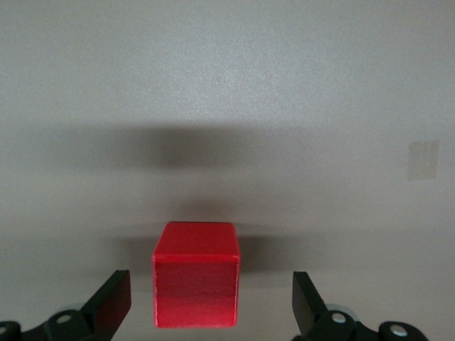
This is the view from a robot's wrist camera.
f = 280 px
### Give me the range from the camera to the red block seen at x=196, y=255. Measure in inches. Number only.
6.4

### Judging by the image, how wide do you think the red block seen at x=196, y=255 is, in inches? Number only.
2.0

